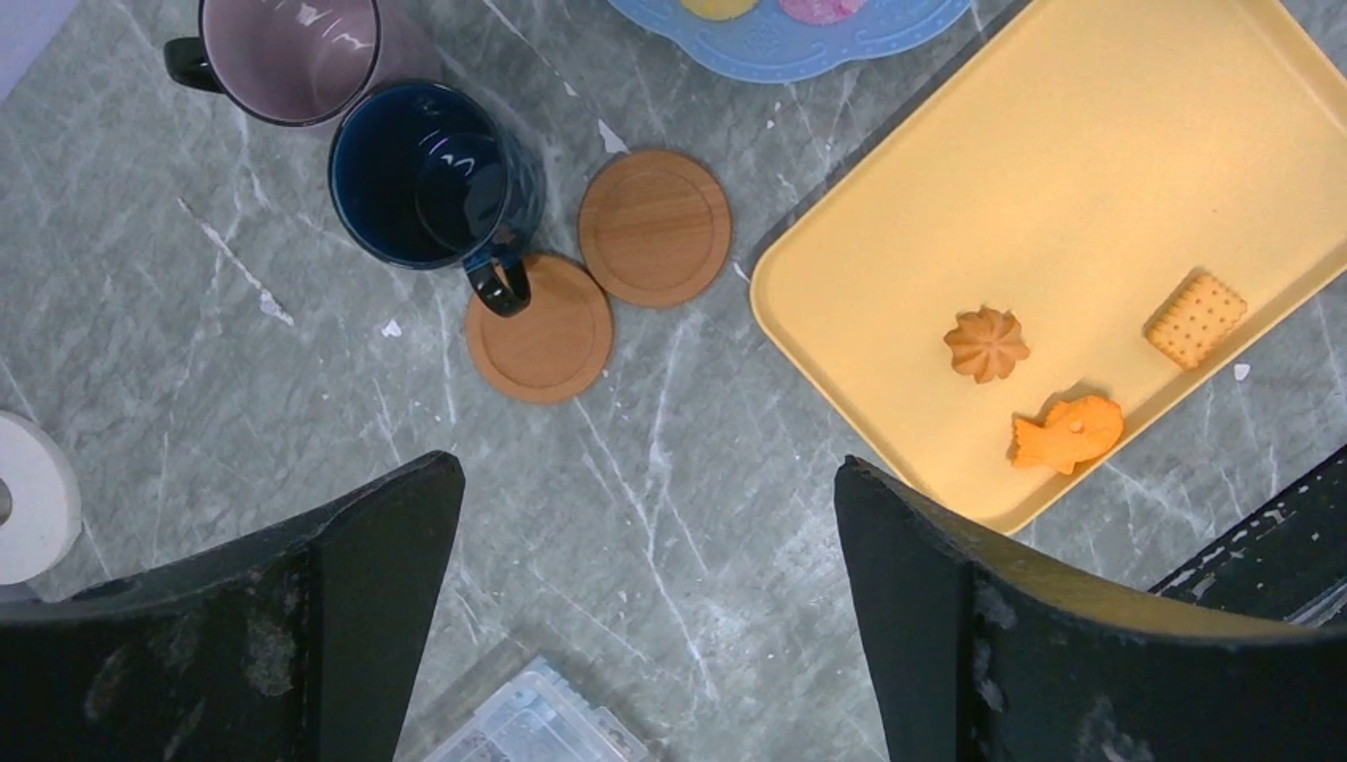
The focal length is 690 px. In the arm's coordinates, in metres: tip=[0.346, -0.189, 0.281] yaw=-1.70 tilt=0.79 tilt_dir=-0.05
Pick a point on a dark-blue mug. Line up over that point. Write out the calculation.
Dark-blue mug: at (418, 178)
Going straight down, the gripper lands at: (695, 371)
Gap right in the image ≈ -0.163 m
Gap up in the image ≈ 0.111 m
Image right, in the arm's axes = (cos(yaw), sin(yaw)) = (cos(-1.70), sin(-1.70)) = (-0.129, -0.992)
Image up, in the arm's axes = (-sin(yaw), cos(yaw)) = (0.992, -0.129)
Move = gap right * image right + gap up * image up = -0.163 * (-0.129, -0.992) + 0.111 * (0.992, -0.129) = (0.131, 0.147) m
Target = tip + move = (0.346, -0.189) + (0.131, 0.147) = (0.477, -0.042) m
Distance to move = sqrt(0.131^2 + 0.147^2) = 0.197 m
Lined up to begin with (within 0.02 m)? 0.197 >= 0.02, so no
